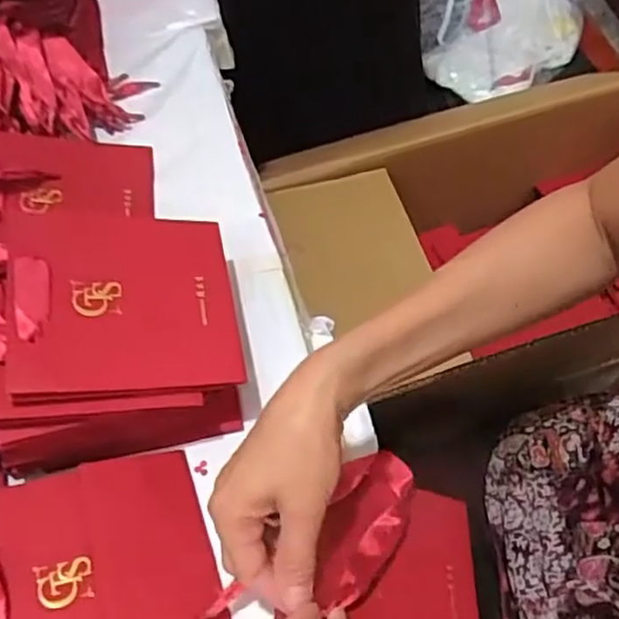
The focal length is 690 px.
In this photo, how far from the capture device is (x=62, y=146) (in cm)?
62.1

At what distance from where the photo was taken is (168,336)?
0.464 meters

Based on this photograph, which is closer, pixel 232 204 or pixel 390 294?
pixel 232 204

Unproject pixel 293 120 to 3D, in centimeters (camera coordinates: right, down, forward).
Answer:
(-2.3, -28.3, 106.4)

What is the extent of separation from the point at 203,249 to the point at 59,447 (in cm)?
16.8

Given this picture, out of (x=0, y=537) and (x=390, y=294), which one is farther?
(x=390, y=294)

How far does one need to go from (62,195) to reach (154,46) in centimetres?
22.0

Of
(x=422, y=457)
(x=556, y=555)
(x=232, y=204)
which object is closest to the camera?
(x=556, y=555)

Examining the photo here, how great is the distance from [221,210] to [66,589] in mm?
317

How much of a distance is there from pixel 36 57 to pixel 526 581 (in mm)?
594

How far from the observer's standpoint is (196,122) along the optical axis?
66.4 cm

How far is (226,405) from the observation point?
0.487m

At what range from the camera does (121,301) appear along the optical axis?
469 millimetres

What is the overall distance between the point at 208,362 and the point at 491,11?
964mm

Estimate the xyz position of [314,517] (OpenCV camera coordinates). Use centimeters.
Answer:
(0.3, 11.1, 36.1)

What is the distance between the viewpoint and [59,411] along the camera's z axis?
42.7cm

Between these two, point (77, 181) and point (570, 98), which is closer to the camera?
point (77, 181)

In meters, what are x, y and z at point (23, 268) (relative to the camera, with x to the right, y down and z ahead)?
(-0.179, -0.025, 0.454)

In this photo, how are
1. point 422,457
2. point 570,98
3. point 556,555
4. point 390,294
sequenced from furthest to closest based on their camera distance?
point 570,98 > point 390,294 > point 422,457 > point 556,555

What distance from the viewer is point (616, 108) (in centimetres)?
90.3

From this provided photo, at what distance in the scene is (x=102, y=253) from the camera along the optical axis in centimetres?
48.4

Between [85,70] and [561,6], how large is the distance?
0.823 meters

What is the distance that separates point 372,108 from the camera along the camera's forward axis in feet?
3.593
